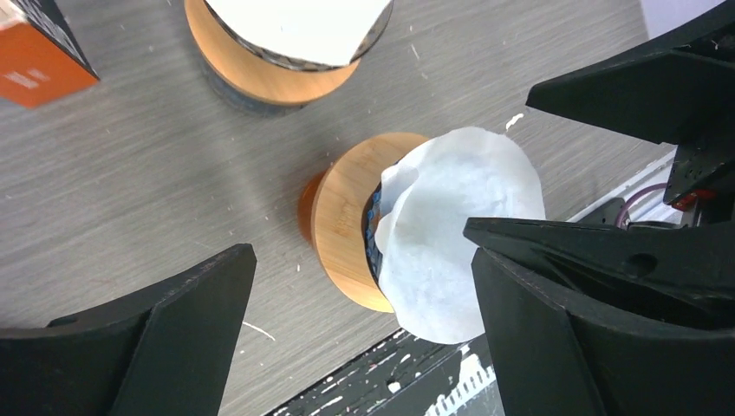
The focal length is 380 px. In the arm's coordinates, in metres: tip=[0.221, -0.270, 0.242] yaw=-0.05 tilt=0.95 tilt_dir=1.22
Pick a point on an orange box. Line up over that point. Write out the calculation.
Orange box: pixel (47, 71)
Where the gripper would land: (310, 241)
Error right in the image ≈ -0.154 m
Error up in the image ≈ 0.107 m
Image right, in the arm's axes = (cos(yaw), sin(yaw)) = (cos(-0.05), sin(-0.05)) = (0.999, -0.050)
Image up, in the arm's axes = (-sin(yaw), cos(yaw)) = (0.050, 0.999)
Move = error right × image right + error up × image up = -0.154 × (0.999, -0.050) + 0.107 × (0.050, 0.999) = (-0.148, 0.115) m
New position = tip + move = (0.221, -0.270) + (-0.148, 0.115) = (0.073, -0.155) m
Distance to move = √((-0.148)² + 0.115²) = 0.187 m
Already lined up (within 0.02 m)? 0.187 ≥ 0.02, so no
